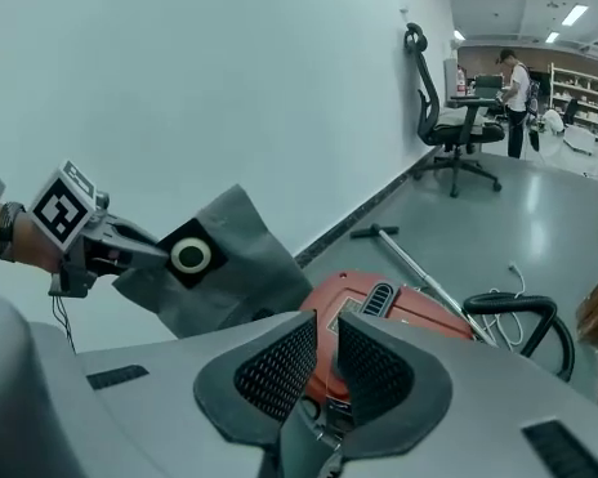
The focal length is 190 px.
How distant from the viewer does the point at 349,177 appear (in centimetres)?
97.0

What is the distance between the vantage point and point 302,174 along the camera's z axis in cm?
78.2

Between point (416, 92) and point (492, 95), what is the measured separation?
3975mm

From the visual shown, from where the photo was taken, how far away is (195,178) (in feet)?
1.809

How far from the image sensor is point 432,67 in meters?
1.133

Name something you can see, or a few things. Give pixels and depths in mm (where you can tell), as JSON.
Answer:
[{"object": "vacuum", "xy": [371, 303], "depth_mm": 231}, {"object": "bag", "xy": [224, 259]}]

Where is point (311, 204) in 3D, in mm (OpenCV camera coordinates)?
(54, -159, 876)

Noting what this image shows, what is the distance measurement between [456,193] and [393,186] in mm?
463

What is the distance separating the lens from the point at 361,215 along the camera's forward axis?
3.724 feet

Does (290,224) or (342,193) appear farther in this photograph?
(342,193)

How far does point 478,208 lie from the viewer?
35.92 inches

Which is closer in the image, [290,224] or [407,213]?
[290,224]

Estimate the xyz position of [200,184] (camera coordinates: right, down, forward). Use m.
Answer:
(-0.310, -0.161, 0.568)

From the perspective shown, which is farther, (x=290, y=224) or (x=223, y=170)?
(x=290, y=224)

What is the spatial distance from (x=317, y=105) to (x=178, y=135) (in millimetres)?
544

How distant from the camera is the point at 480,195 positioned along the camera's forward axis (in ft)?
3.266

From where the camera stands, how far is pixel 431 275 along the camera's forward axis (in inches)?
28.50

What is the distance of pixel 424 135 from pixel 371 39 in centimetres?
73.3
